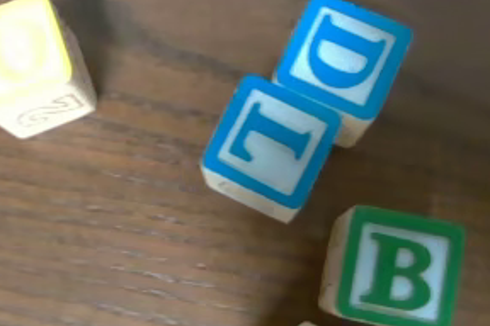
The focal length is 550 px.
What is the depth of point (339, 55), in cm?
15.3
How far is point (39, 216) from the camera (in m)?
0.185
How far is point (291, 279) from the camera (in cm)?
17.6
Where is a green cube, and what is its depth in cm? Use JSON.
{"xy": [393, 250], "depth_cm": 14.5}
